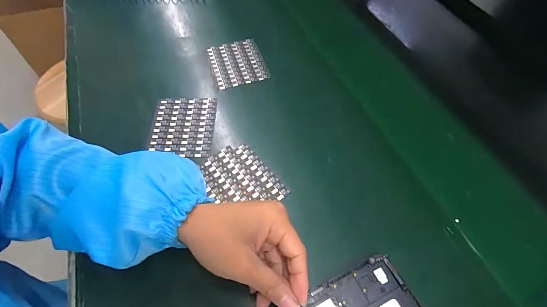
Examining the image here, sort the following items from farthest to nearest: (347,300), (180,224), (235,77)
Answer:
(235,77) → (347,300) → (180,224)

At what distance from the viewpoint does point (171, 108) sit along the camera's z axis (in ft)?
1.31

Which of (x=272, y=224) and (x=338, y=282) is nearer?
(x=272, y=224)

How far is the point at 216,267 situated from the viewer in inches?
8.83

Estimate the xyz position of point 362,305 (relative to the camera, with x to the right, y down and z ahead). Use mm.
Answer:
(77, 132, 252)

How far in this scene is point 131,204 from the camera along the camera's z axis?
0.720ft

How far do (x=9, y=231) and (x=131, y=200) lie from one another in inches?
5.30

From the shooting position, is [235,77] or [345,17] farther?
[345,17]

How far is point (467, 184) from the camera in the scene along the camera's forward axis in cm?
35.0

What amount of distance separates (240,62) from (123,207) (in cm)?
29.9

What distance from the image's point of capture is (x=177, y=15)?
1.780 ft

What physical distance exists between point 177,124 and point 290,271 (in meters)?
0.25

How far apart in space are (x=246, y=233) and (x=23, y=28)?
976 mm

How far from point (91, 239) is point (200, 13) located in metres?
0.47

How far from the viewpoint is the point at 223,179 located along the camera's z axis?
0.34m

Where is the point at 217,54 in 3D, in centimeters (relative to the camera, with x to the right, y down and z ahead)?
(-8.8, -15.7, 46.0)

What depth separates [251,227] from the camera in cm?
22.9

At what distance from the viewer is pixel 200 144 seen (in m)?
0.37

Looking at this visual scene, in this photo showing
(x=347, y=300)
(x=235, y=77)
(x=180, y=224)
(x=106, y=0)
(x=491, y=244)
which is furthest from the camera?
(x=106, y=0)

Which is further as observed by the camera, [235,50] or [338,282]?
[235,50]

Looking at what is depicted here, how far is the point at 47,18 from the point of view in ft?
2.63

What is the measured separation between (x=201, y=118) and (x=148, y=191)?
17.8cm

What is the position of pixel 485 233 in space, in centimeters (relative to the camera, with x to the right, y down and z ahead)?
(23.3, 8.8, 31.9)
